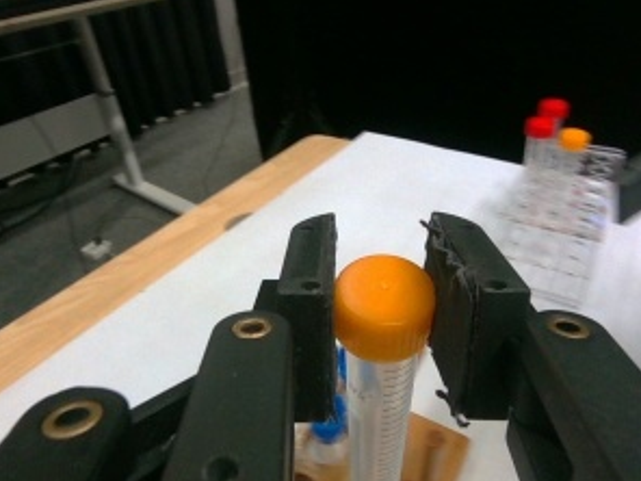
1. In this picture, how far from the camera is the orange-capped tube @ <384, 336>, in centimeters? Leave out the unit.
8.2
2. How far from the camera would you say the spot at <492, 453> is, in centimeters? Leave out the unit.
29.0
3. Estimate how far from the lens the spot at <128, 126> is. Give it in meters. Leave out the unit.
2.316
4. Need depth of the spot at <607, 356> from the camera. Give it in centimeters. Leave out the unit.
6.2
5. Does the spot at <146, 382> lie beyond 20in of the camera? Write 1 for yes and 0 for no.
0
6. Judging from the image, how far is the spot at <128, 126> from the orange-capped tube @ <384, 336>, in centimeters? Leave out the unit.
249.1
